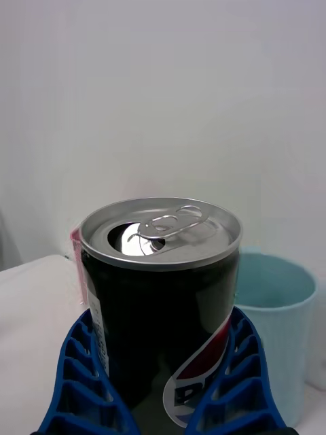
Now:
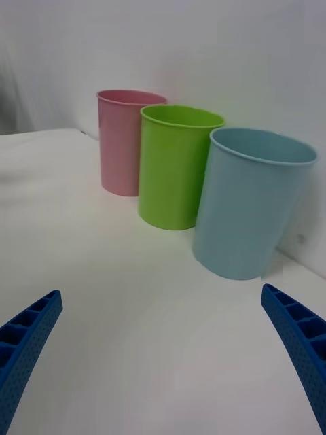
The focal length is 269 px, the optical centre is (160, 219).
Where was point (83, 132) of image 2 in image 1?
[66, 257]
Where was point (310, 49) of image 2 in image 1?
[270, 174]
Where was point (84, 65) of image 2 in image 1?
[62, 199]
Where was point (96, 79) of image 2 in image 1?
[73, 210]
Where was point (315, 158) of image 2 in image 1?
[311, 283]
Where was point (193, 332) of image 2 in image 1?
out of view
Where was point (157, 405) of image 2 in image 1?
out of view
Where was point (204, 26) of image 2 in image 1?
[165, 161]
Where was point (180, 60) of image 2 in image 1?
[149, 190]
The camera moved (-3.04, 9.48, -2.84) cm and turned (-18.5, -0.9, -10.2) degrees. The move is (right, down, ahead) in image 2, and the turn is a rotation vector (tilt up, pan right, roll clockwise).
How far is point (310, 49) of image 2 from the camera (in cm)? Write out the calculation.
Same point in image 1: (270, 174)
Lens distortion: too large to triangulate
Depth ~ 40.4 cm
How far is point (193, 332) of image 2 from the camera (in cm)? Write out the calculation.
Same point in image 1: out of view, so can't triangulate
Depth ~ 37.6 cm
